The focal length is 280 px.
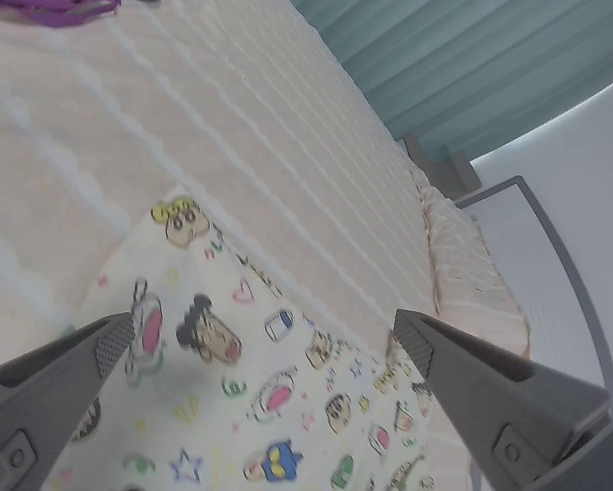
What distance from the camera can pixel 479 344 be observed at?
67mm

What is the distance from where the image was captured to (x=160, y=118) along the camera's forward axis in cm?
22.8

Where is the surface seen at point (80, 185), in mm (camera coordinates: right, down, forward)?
(-162, -36, 156)

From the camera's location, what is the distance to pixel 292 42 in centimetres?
62.7

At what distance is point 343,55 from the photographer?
1.173m

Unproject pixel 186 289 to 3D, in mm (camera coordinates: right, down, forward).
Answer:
(-92, 37, 206)

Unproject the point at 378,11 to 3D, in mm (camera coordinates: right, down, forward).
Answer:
(382, -1049, 992)

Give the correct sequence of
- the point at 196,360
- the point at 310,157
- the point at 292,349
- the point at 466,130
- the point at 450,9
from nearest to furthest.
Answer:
the point at 196,360 → the point at 292,349 → the point at 310,157 → the point at 450,9 → the point at 466,130

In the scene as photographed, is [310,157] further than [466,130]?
No

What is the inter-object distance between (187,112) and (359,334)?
0.363 metres

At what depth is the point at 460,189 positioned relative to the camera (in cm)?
141.5

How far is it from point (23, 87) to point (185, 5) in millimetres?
320

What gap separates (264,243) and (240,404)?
15.9cm

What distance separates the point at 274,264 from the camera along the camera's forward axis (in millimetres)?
303

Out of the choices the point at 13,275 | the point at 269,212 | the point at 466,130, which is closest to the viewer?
the point at 13,275

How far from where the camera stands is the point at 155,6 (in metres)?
0.253

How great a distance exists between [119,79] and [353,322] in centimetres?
41.2

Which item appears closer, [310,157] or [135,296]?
[135,296]

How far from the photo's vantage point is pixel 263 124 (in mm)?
373

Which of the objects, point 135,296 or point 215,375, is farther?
point 215,375

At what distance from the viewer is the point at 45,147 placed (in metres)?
0.137

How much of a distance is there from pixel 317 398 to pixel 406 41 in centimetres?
145.8

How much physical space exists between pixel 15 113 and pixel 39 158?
0.143 feet
